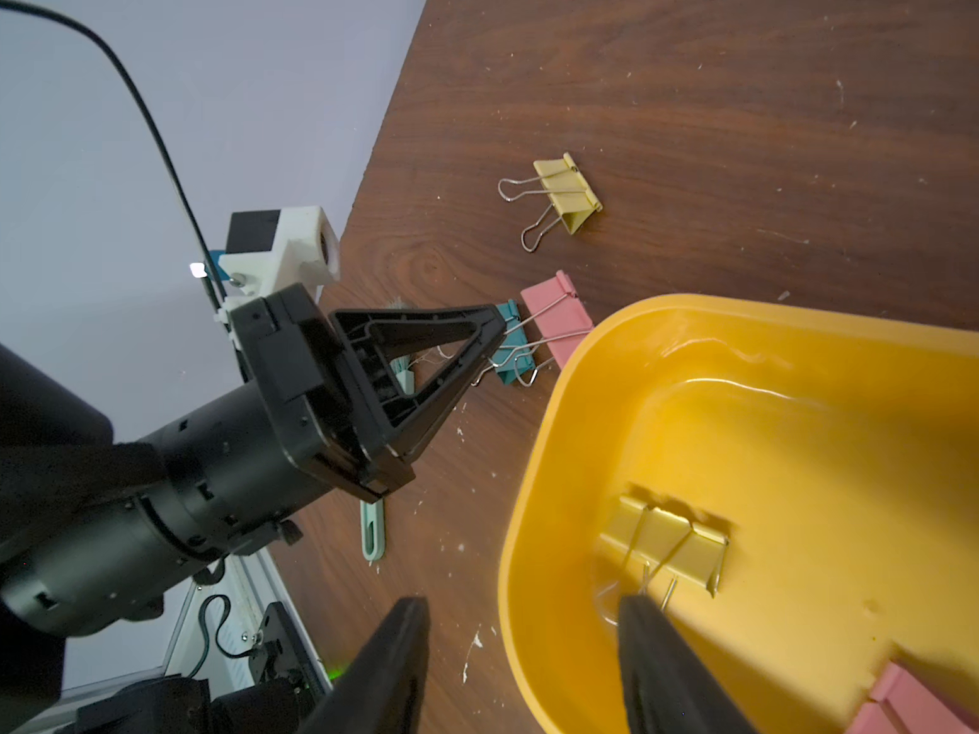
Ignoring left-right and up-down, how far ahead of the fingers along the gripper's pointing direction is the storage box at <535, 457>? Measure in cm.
9.4

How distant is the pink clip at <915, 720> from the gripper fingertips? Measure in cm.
15.3

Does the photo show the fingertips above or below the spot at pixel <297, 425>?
Below.

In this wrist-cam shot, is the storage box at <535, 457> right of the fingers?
Yes.

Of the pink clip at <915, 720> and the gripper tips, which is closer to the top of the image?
The gripper tips.

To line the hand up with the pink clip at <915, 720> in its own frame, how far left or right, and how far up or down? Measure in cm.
right by 13.6 and down by 6.8

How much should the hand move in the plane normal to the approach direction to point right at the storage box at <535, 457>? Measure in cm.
right by 1.4 and down by 2.6

